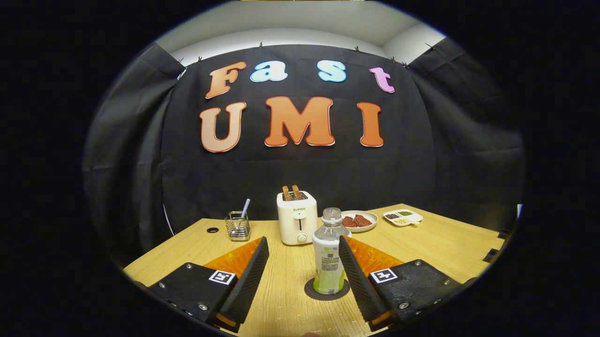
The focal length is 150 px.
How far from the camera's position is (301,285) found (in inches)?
9.19

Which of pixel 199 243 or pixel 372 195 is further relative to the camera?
pixel 372 195

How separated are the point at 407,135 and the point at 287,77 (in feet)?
2.676

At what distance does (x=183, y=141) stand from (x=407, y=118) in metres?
1.373

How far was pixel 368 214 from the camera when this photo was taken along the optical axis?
1.837ft

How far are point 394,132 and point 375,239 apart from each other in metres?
0.709

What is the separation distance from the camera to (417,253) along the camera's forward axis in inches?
10.90

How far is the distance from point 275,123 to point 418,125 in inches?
37.05

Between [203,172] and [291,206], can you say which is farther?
[203,172]

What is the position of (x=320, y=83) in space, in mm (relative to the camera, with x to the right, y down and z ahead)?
(91, -573, 699)

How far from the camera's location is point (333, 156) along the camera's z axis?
703 millimetres

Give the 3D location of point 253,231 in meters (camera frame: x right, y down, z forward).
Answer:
(-0.185, 0.242, 0.508)

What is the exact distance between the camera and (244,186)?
26.76 inches

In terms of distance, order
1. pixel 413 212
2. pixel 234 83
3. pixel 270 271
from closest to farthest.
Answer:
pixel 270 271 < pixel 413 212 < pixel 234 83

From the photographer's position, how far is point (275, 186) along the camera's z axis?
2.249ft

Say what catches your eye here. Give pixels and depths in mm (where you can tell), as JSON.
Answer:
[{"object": "wooden table", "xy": [445, 243]}, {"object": "wire holder", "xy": [237, 226]}, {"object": "clear plastic bottle", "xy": [328, 267]}, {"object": "white toaster", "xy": [296, 222], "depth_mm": 407}, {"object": "round dark coaster", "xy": [311, 291]}, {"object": "white divided dish", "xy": [402, 217], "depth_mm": 486}]

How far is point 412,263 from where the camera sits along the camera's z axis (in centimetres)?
6.3

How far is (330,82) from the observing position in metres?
0.706
